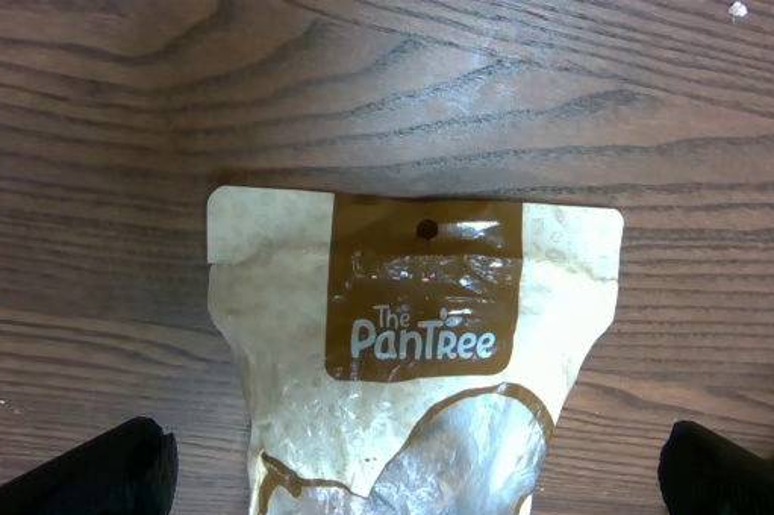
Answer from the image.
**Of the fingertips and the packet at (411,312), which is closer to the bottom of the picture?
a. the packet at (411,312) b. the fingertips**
b

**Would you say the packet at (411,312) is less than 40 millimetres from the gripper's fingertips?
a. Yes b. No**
b

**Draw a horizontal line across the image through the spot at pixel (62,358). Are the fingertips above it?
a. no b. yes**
a

